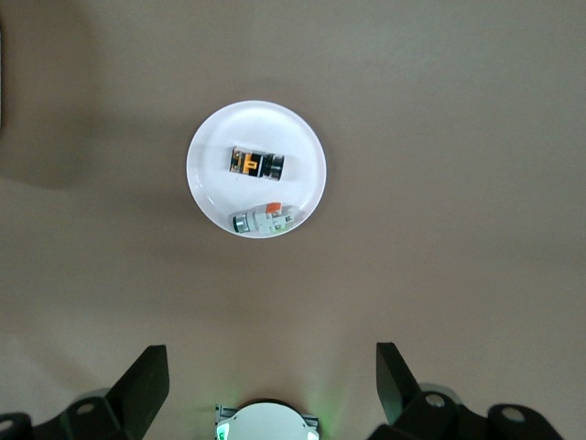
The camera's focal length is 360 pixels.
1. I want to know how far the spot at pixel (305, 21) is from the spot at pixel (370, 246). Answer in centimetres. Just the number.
30.9
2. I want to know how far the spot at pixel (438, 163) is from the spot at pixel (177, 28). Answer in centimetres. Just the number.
37.4
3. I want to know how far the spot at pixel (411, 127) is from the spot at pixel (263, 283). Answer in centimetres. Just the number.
30.8
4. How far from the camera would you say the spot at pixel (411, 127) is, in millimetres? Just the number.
462
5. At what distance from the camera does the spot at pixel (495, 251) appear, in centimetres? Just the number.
52.3
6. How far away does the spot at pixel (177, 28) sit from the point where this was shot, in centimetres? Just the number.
42.5
